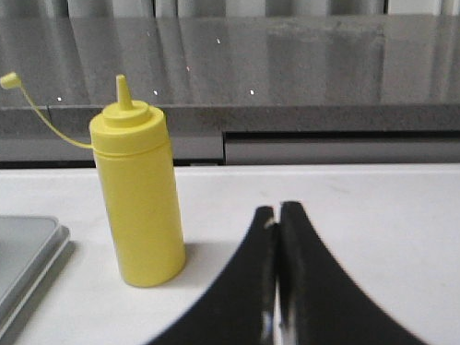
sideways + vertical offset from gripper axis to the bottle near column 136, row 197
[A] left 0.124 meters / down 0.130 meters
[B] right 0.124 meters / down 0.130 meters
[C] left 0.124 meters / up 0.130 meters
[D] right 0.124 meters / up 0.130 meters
A
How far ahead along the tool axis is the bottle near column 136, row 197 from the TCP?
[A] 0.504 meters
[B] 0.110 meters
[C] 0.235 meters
C
